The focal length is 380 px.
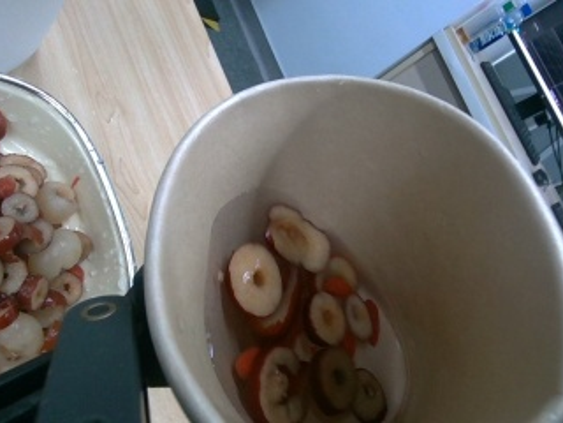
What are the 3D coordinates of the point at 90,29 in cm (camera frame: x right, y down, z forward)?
(-19.1, -18.3, 38.7)

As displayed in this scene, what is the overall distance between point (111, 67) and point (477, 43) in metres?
1.327

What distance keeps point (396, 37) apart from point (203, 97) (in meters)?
1.134

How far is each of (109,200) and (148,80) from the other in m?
0.267

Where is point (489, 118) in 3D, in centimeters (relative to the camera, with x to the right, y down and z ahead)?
(67.4, -29.8, 120.4)

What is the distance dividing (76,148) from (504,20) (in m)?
1.458

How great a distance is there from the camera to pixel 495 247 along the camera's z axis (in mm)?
81

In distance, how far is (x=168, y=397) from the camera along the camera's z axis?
30.2cm

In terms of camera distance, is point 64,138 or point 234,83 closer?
point 64,138

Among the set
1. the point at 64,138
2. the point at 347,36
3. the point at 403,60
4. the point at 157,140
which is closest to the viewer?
the point at 64,138

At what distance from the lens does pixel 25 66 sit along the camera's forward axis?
0.327 metres

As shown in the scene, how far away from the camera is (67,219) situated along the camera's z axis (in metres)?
0.196

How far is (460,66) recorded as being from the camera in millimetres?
1238

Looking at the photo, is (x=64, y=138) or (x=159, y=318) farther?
(x=64, y=138)

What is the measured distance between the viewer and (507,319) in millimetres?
75

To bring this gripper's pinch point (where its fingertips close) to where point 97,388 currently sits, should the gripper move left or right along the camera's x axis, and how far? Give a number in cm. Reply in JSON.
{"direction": "left", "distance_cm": 3.8}

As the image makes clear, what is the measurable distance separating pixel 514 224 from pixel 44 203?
0.625 ft

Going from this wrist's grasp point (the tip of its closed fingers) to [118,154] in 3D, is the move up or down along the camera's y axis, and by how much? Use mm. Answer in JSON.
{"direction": "up", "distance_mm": 59}

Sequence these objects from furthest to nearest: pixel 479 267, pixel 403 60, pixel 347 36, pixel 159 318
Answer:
pixel 347 36 > pixel 403 60 > pixel 479 267 > pixel 159 318

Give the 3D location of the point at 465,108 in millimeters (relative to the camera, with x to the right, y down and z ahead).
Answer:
(624, -349, 1268)

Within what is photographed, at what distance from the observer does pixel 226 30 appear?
163.8 centimetres

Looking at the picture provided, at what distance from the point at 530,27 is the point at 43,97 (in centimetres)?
174.4

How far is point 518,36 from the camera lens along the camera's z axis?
4.757ft

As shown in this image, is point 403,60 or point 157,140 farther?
point 403,60

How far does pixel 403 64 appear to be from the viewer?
1.366m

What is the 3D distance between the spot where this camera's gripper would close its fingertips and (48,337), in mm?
129

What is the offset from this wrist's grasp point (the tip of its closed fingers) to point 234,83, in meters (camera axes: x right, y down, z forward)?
(-0.198, -0.519, 1.429)
